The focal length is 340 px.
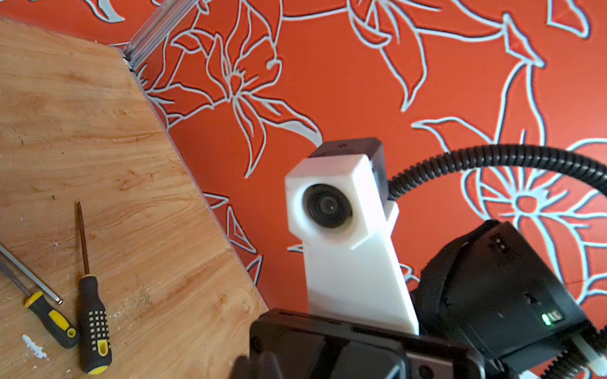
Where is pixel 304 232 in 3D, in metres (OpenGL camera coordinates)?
(-0.001, -0.016, -0.146)

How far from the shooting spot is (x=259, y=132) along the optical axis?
686 millimetres

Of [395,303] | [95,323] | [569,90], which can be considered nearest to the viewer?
[395,303]

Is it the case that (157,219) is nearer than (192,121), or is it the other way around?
(157,219)

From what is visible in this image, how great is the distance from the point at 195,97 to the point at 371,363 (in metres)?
0.677

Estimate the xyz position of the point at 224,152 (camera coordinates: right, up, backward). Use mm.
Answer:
(-171, 75, -713)

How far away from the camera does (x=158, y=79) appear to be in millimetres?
724

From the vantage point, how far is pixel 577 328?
0.181 metres

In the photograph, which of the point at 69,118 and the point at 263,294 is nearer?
the point at 69,118

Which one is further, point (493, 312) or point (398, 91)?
point (398, 91)

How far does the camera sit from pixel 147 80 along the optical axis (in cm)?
73.2

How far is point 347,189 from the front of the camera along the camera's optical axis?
0.430 feet

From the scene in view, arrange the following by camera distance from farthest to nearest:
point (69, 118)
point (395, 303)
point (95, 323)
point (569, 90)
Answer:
1. point (569, 90)
2. point (69, 118)
3. point (95, 323)
4. point (395, 303)

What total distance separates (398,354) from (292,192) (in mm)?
72

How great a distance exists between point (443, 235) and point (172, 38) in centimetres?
64.3

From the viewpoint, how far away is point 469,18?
569 millimetres

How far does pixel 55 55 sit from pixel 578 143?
2.620 feet

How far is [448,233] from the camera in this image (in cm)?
63.0

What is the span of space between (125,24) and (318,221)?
70.0cm

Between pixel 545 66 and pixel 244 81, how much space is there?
48.4cm

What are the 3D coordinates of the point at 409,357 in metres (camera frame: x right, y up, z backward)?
(0.040, -0.063, -0.148)

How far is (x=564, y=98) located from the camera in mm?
557

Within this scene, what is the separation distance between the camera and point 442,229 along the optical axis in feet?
2.073
